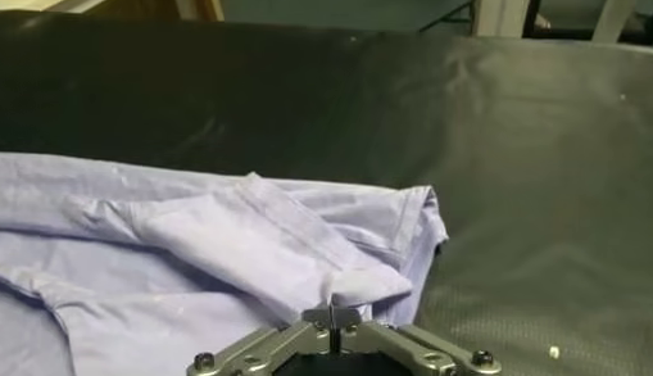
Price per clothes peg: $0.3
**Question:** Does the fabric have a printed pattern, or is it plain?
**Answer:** It's plain

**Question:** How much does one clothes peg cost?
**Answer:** $0.3

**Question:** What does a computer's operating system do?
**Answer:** It manages the computer's hardware and lets other programs run on it.

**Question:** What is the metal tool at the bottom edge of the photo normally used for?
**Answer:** Gripping and holding things

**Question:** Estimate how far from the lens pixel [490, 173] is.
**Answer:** Maybe 33.6 centimetres.

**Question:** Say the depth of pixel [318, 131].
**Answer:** Pixel [318, 131] sits about 39.8 centimetres away.

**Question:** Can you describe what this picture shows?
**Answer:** A metal gripper is at the edge of a crumpled, pale lavender garment lying on a dark, shiny surface.

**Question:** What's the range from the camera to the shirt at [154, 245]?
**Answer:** Around 28.6 centimetres.

